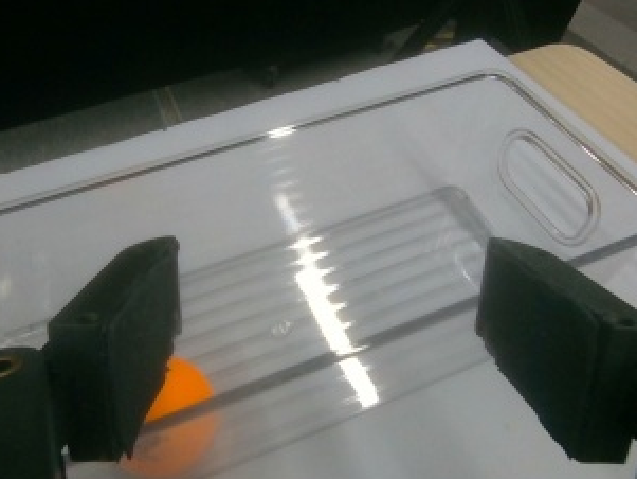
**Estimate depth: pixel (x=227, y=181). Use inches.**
Approximately 7.6in

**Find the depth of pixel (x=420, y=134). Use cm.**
Approximately 22.3cm

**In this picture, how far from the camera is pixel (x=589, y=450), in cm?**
Approximately 7.6cm

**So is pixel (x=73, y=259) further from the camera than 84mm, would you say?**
Yes

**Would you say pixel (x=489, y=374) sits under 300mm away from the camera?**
Yes

